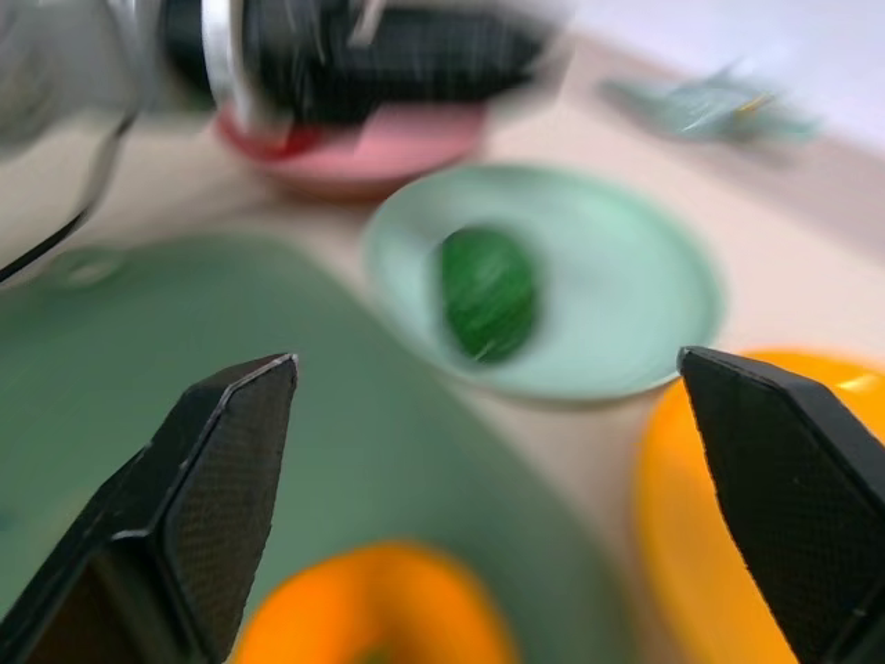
The real-world width of the bumpy dark green vegetable is close to 50mm.
